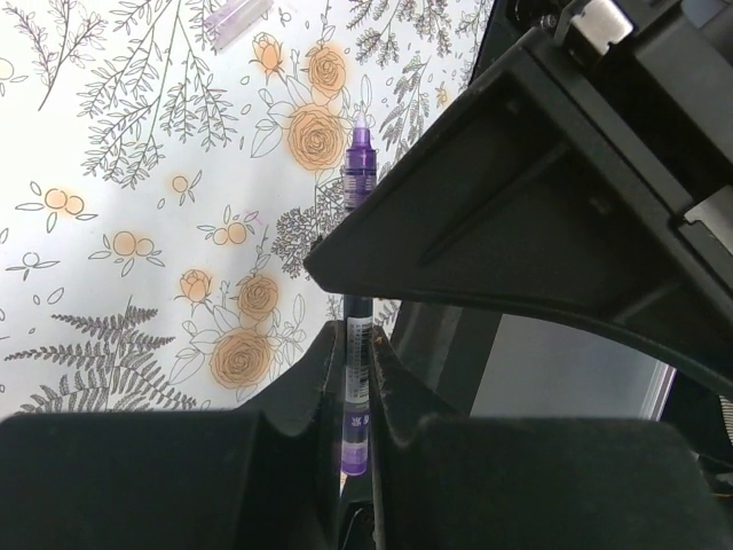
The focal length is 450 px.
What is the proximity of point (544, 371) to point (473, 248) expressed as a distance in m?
0.417

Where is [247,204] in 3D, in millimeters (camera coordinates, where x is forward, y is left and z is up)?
(268, 65, 44)

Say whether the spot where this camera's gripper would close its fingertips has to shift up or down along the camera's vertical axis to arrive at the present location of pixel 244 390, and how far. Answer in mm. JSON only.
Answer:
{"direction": "down", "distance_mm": 54}

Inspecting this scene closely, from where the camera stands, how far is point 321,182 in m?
0.291

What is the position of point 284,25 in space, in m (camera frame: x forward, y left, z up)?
(0.258, 0.042, 0.147)

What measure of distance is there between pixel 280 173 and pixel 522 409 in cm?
36.0

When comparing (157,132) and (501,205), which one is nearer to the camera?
(501,205)

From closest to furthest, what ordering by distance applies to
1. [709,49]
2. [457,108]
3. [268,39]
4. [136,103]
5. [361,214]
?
[709,49]
[457,108]
[361,214]
[136,103]
[268,39]

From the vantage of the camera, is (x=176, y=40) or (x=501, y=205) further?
(x=176, y=40)

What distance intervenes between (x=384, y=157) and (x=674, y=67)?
0.238m

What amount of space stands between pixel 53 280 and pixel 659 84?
0.253 meters

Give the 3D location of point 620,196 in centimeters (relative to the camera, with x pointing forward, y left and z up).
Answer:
(9.2, -5.4, 1.7)

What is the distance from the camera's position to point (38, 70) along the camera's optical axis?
202mm

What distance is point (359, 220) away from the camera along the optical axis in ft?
0.413

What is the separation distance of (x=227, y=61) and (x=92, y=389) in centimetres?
19.3

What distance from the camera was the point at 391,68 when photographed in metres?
0.302

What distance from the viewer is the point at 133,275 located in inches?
9.48

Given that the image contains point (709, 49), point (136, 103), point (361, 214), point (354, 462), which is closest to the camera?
point (709, 49)

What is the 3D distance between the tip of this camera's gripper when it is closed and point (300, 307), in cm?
15.6

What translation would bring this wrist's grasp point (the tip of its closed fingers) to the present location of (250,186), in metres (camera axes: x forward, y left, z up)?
(0.117, 0.062, 0.073)

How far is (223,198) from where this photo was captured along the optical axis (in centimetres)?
25.9

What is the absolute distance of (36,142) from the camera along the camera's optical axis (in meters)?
0.207

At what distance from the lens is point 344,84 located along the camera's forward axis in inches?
11.26

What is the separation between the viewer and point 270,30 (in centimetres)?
25.4

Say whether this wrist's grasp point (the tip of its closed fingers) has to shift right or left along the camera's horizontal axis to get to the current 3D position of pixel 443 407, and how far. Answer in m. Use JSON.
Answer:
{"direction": "right", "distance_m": 0.017}

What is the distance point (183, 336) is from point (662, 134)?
24.5cm

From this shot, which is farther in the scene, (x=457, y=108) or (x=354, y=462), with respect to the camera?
(x=354, y=462)
